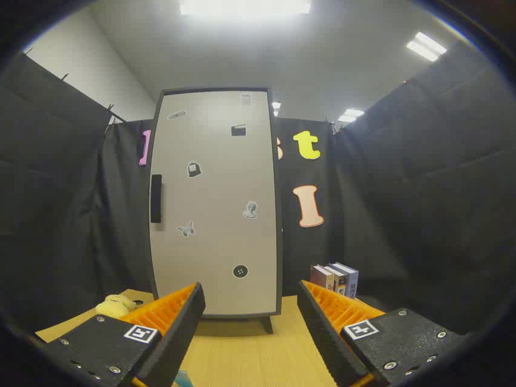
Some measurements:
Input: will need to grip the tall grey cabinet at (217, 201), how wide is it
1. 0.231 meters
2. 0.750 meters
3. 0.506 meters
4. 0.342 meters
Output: 4. 0.342 meters
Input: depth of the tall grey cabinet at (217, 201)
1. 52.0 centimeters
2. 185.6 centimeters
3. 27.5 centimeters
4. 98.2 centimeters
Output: 1. 52.0 centimeters
